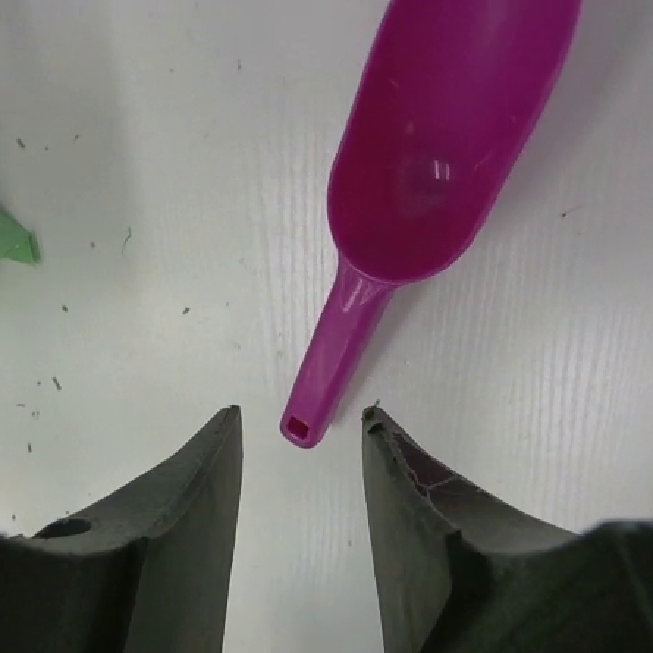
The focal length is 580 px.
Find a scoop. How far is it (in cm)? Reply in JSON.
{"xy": [461, 72], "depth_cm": 17.1}
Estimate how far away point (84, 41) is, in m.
0.28
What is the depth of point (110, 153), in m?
0.29
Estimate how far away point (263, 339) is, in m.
0.30
